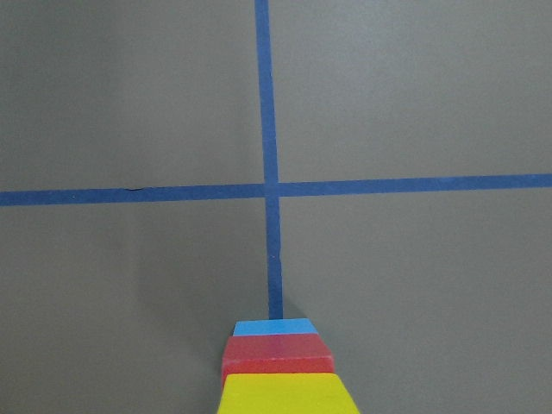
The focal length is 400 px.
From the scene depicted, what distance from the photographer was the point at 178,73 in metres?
0.286

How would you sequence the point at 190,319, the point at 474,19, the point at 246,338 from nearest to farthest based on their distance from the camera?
the point at 246,338, the point at 190,319, the point at 474,19

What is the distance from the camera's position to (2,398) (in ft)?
0.866

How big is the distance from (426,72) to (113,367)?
11.96 inches

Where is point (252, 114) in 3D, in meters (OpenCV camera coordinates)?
(-0.017, -0.068, 0.286)

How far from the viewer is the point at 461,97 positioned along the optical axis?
29.4 centimetres

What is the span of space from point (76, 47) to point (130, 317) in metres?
0.195

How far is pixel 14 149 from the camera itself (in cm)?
27.7

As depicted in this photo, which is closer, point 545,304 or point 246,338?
point 246,338

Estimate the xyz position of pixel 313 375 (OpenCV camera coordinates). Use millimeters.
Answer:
(17, 74, 178)

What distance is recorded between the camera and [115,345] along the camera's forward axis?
0.270m

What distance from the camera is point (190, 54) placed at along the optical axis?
0.288 metres

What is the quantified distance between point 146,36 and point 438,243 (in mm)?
256

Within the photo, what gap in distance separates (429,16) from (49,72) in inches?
10.97

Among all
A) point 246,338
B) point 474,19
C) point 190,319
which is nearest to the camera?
point 246,338

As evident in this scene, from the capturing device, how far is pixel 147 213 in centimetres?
27.8

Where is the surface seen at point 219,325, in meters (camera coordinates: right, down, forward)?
(-0.039, 0.080, 0.274)

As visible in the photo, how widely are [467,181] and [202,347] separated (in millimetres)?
221

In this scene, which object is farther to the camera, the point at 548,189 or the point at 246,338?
the point at 548,189

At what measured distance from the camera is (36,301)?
0.886 feet

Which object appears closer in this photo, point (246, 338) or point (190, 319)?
point (246, 338)

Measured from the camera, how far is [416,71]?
294 millimetres

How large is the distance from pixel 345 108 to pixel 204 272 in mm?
154
